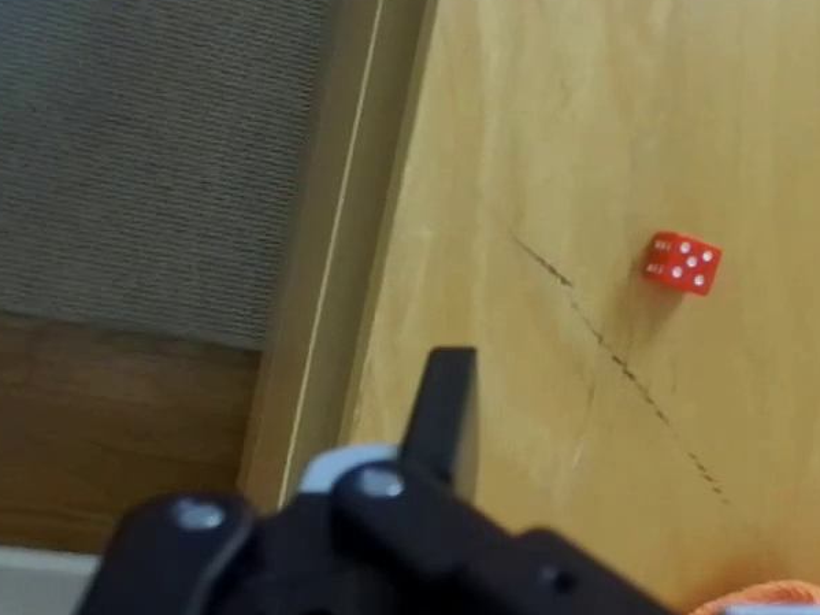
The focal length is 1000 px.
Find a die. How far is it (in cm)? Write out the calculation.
Position in the image: (685, 265)
Edge pixels: (647, 252), (715, 275)
Apparent span = sqrt((715 - 647)^2 + (275 - 252)^2) = 72 px
Actual span: about 2.1 cm
Depth = focal length * actual span / apparent span = 1000 * 2.1 / 72 = 29.2 cm
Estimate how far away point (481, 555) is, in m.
0.10
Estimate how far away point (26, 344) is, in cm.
100.1
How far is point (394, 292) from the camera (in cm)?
28.0
